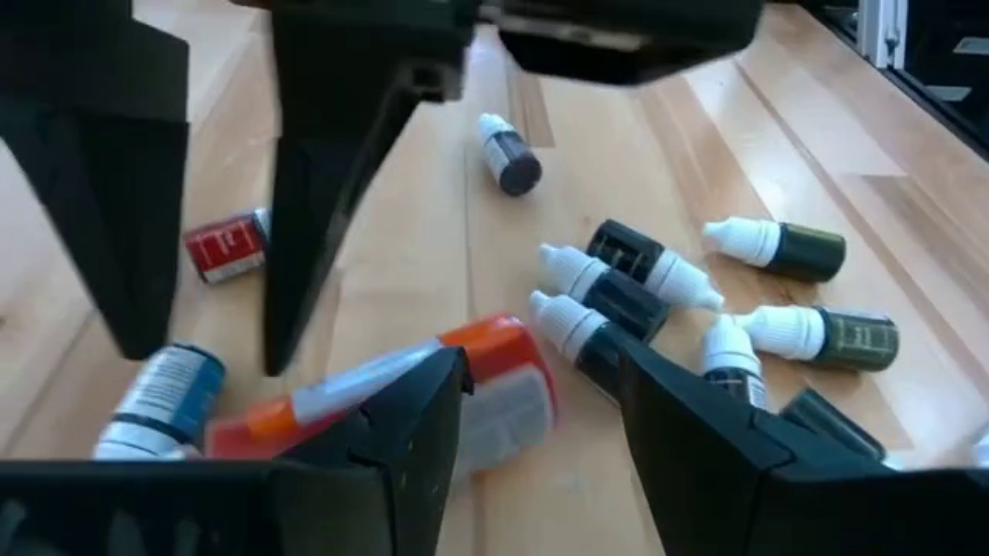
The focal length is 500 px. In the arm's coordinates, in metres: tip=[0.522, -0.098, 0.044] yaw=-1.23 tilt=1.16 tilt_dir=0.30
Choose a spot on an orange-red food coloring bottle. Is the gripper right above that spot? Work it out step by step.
Orange-red food coloring bottle: pixel (498, 376)
Where the gripper would land: (534, 411)
Offset right in the picture ≈ -0.010 m
Offset up in the picture ≈ 0.005 m
Picture right, in the arm's axes = (cos(yaw), sin(yaw)) = (cos(-1.23), sin(-1.23)) = (0.334, -0.942)
Picture up, in the arm's axes = (-sin(yaw), cos(yaw)) = (0.942, 0.334)
Move = offset right × picture right + offset up × picture up = -0.010 × (0.334, -0.942) + 0.005 × (0.942, 0.334) = (0.001, 0.011) m
Target = tip + move = (0.522, -0.098) + (0.001, 0.011) = (0.523, -0.087) m
Length of the move = √(0.001² + 0.011²) = 0.011 m
Lined up (within 0.02 m)? 0.011 < 0.02, so yes
